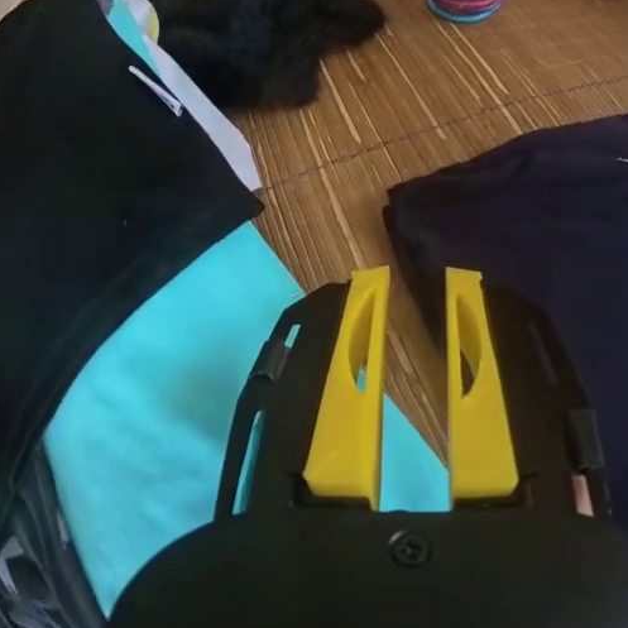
[request] How far back from the lens is the spot at x=119, y=216?
1: 8.5 centimetres
2: 4.4 centimetres
3: 16.7 centimetres
[reply] 3
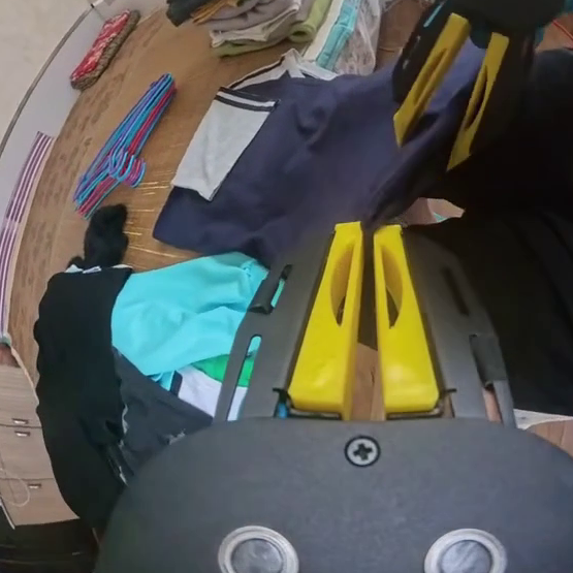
[request] How far back from the lens is the spot at x=321, y=355?
1: 78.7 centimetres
2: 36.3 centimetres
3: 16.7 centimetres
4: 7.7 centimetres
[reply] 4
